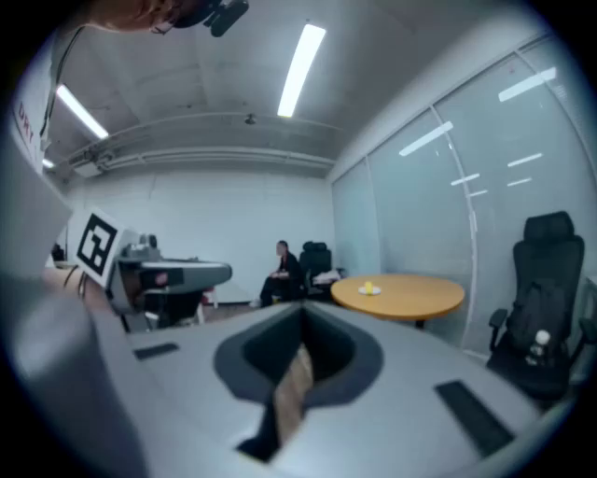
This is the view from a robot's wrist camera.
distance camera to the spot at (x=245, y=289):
2.36 m
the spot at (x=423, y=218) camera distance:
1.09 m
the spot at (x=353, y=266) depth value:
2.20 m
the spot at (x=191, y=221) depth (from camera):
2.25 m
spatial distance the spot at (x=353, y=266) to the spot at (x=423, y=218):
1.34 m
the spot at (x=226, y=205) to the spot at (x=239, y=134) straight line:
1.50 m
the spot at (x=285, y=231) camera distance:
2.68 m
